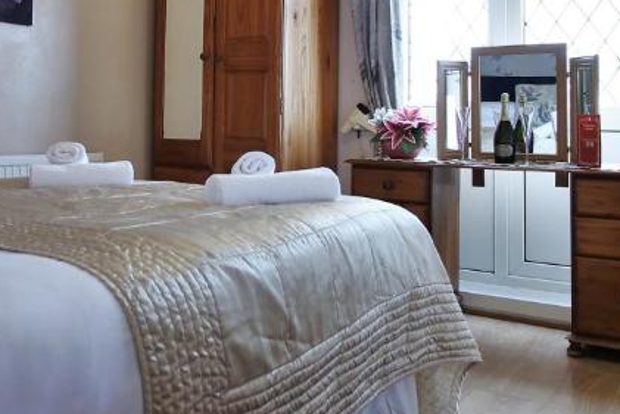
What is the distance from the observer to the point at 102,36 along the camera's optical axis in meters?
3.80

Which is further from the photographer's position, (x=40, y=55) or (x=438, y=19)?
(x=438, y=19)

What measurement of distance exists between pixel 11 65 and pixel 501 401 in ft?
8.44

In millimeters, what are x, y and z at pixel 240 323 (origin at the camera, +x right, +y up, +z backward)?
(-116, -179, -1154)

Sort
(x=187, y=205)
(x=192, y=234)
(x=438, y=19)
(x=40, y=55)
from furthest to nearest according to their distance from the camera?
(x=438, y=19) → (x=40, y=55) → (x=187, y=205) → (x=192, y=234)

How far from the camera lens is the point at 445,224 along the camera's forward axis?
3.66 metres

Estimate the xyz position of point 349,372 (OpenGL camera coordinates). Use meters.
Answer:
(0.07, -0.31, -1.47)

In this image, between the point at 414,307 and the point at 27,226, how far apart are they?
3.10 feet

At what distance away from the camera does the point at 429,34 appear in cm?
410

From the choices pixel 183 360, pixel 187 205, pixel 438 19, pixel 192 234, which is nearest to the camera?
pixel 183 360

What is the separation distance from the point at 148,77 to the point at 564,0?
7.71ft

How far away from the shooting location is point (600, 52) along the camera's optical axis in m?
3.70

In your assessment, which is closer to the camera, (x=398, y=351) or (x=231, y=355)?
(x=231, y=355)

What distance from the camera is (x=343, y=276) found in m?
1.50

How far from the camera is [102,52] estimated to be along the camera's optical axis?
3.81 m

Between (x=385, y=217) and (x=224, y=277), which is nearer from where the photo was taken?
(x=224, y=277)

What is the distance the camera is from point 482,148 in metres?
3.66

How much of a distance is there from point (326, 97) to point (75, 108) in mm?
1445

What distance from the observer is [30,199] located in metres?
1.73

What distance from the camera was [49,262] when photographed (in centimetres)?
99

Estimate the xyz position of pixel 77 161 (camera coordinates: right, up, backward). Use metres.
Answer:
(-0.81, 0.16, -2.36)

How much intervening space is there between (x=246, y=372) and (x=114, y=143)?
304 cm

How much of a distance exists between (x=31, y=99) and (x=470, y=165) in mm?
2170
